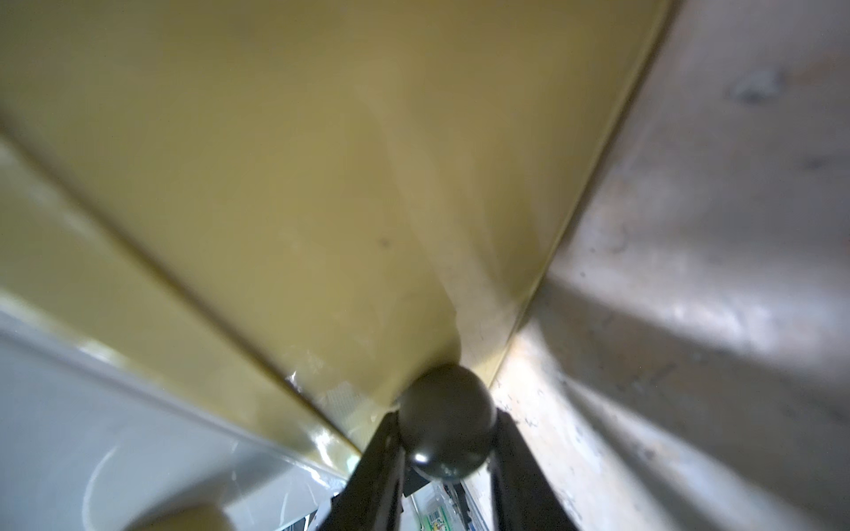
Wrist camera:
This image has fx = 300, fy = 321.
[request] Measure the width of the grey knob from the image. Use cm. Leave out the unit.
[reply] 2.6
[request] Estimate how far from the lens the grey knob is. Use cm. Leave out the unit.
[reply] 7.7
